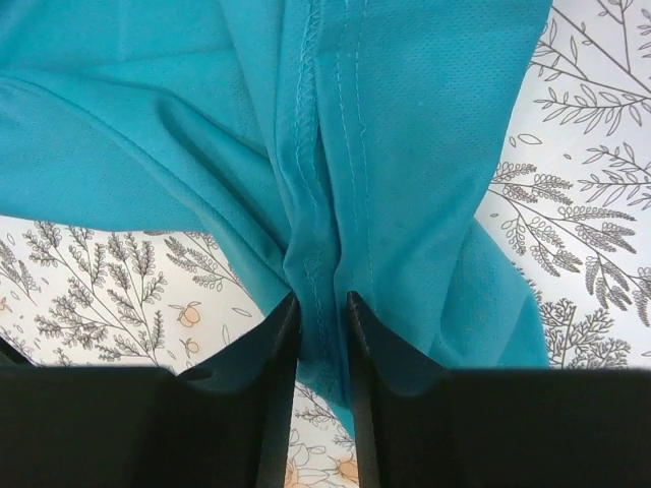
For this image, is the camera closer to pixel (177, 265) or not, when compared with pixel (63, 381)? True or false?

false

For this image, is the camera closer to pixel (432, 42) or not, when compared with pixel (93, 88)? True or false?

true

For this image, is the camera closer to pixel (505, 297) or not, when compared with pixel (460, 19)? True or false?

false

